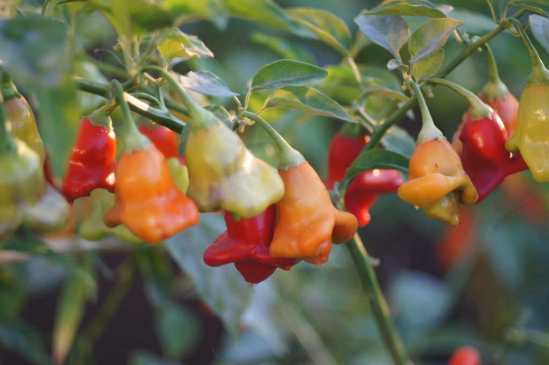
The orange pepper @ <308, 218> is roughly 38 mm across.
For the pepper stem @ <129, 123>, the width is 6 mm.
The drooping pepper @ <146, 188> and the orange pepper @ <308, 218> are 83 mm apart.
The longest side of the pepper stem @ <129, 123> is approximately 34 mm.
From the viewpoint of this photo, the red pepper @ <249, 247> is 501 mm away.
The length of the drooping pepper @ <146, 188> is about 76 mm.
